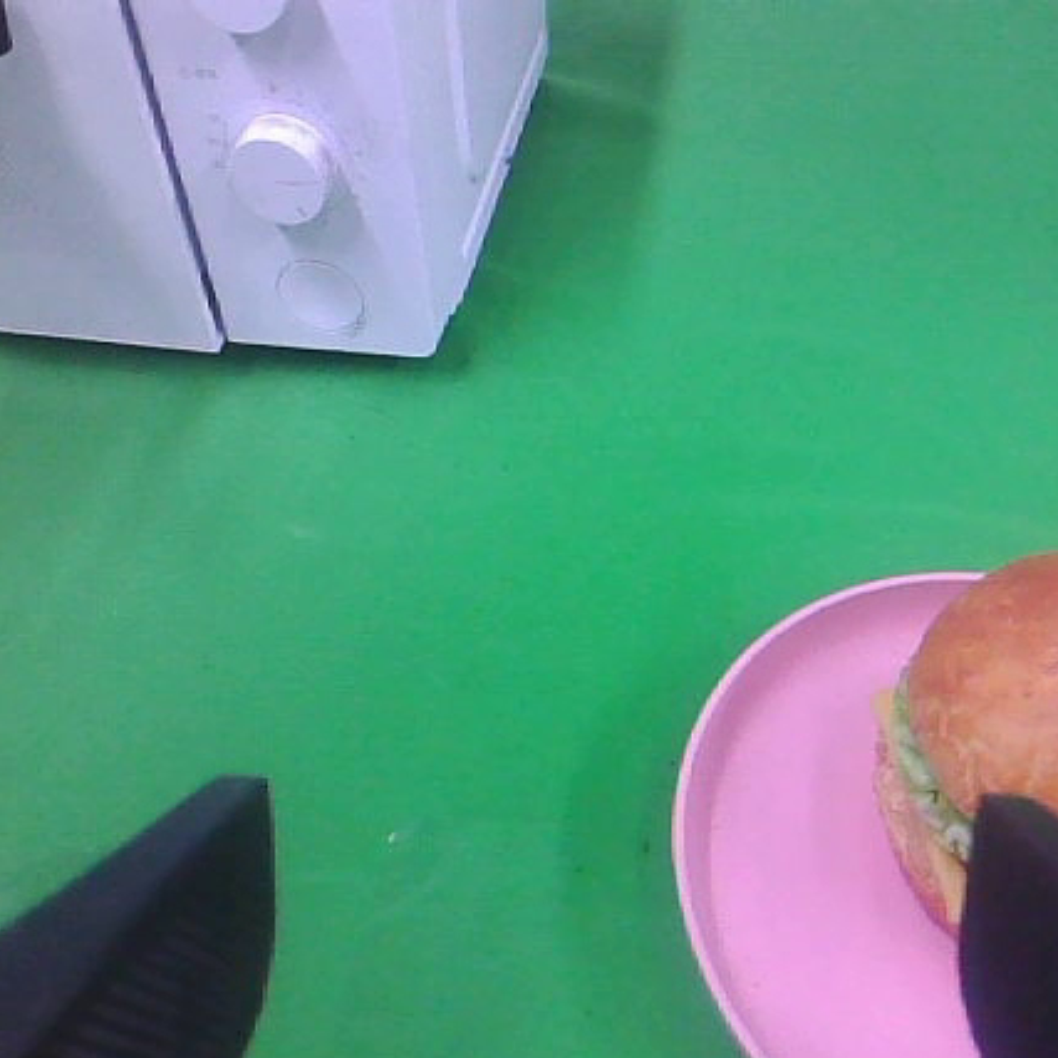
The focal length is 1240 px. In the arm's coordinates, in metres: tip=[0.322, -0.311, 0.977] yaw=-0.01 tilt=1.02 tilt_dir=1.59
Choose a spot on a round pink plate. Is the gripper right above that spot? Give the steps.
Round pink plate: pixel (794, 920)
Where the gripper would land: below the image
Offset right in the image ≈ 0.037 m
Offset up in the image ≈ 0.096 m
Image right, in the arm's axes = (cos(yaw), sin(yaw)) = (cos(-0.01), sin(-0.01)) = (1.000, -0.010)
Image up, in the arm's axes = (-sin(yaw), cos(yaw)) = (0.010, 1.000)
Move = offset right × image right + offset up × image up = 0.037 × (1.000, -0.010) + 0.096 × (0.010, 1.000) = (0.038, 0.096) m
Target = tip + move = (0.322, -0.311) + (0.038, 0.096) = (0.360, -0.215) m
Length of the move = √(0.038² + 0.096²) = 0.103 m
Lined up (within 0.02 m)? 0.103 ≥ 0.02, so no
